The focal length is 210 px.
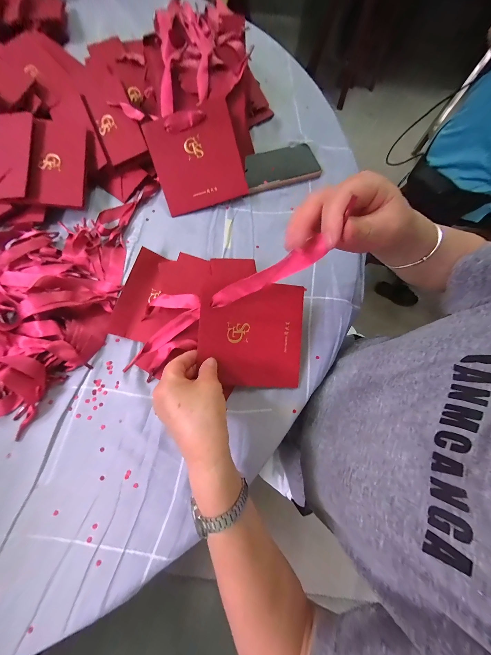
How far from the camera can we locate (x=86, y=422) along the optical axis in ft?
0.909

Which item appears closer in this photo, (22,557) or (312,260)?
(312,260)

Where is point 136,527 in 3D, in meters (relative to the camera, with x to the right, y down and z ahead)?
(-0.129, 0.238, 0.250)

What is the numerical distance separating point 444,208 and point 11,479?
1.262 metres

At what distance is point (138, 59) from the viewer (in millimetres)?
387

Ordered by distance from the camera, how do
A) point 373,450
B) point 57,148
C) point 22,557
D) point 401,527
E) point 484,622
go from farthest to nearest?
point 57,148
point 22,557
point 373,450
point 401,527
point 484,622

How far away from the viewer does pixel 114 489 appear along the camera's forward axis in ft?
0.851

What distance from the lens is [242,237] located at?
1.184ft

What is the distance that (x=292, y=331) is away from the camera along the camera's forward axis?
292 mm

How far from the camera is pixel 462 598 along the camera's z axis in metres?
0.128

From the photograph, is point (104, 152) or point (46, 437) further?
point (104, 152)

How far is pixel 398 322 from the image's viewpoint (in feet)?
3.986

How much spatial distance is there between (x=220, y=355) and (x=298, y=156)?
411mm

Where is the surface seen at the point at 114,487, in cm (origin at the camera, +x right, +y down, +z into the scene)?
(-16.2, 19.7, 26.0)

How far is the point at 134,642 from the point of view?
32.4cm

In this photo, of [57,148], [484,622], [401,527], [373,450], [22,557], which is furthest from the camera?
[57,148]

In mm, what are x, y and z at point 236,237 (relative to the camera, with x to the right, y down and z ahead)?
(-16, -153, 360)

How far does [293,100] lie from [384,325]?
1169 mm

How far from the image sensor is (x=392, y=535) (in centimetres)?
16.5

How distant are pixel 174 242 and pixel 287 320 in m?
0.231

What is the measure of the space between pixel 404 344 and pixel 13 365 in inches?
18.21

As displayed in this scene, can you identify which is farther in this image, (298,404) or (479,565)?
(298,404)

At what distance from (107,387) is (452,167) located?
3.762 feet
